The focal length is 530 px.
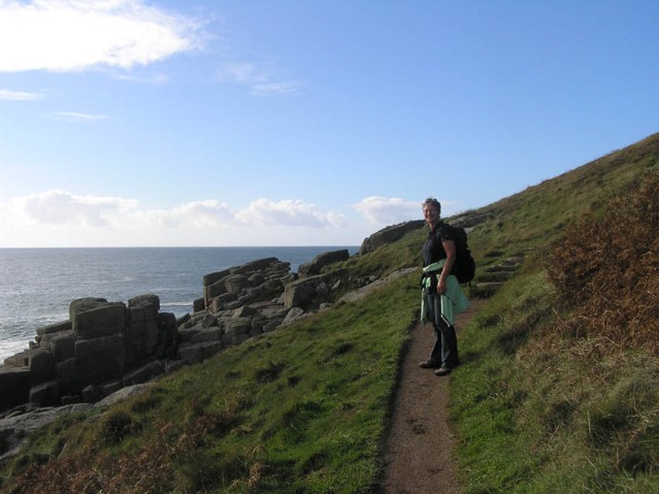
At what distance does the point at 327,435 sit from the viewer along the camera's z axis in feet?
28.7

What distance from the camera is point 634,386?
228 inches

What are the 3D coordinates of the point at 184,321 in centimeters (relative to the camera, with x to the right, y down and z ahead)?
(-1071, 548, 3871)

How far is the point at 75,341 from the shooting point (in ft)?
88.3

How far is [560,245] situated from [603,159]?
30410mm

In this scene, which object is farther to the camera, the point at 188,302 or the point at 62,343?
the point at 188,302

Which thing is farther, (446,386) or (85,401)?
(85,401)

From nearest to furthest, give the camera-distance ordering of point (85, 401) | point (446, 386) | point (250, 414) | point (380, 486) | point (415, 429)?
point (380, 486) < point (415, 429) < point (446, 386) < point (250, 414) < point (85, 401)

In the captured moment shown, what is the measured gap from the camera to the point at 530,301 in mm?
11395

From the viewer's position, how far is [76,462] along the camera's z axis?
531 inches

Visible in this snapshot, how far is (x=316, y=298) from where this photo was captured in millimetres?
31858

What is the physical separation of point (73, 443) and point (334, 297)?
1778 centimetres

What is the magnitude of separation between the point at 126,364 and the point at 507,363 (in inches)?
931

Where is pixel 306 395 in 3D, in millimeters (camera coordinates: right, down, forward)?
(-492, 3227, 11413)

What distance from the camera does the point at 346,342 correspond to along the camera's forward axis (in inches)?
580

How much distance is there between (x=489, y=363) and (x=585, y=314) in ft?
6.18

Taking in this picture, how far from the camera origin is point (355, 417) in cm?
898

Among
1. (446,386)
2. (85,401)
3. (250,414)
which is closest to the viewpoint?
(446,386)

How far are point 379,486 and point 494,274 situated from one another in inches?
535

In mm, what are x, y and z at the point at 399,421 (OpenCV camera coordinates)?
(1146, 2848, 8587)

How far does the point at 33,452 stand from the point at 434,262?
14.5 m

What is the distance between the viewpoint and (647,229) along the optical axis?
368 inches

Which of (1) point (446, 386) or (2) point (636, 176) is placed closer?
(1) point (446, 386)
